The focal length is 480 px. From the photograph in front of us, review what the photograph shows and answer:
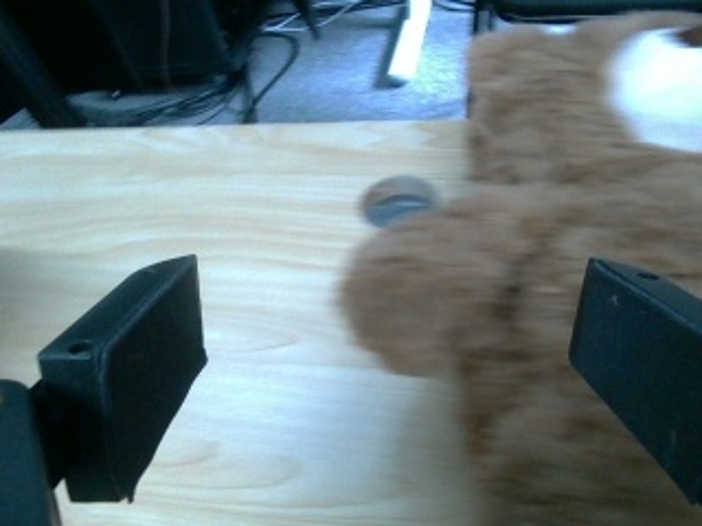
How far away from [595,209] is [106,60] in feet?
5.03

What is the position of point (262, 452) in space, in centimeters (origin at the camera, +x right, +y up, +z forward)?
(-4.1, -8.8, 22.0)

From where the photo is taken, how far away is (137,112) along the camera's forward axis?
1484 millimetres

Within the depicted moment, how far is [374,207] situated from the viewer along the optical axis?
1.006 feet

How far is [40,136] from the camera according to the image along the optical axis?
0.43 meters

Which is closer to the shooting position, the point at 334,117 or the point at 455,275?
the point at 455,275

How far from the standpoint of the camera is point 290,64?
1.65 meters

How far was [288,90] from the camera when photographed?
1.56 metres

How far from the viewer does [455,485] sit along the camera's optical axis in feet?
0.65

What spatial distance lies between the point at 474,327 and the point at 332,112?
1.39 meters

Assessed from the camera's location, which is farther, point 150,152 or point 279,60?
point 279,60

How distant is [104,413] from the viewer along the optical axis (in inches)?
2.51

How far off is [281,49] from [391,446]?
5.807 ft

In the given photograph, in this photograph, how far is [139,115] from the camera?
147.7 cm

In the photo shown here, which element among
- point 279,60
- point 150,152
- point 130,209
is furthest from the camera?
point 279,60

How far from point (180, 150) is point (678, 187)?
33.7cm

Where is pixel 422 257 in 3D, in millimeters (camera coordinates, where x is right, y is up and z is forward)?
(21, 2, 140)
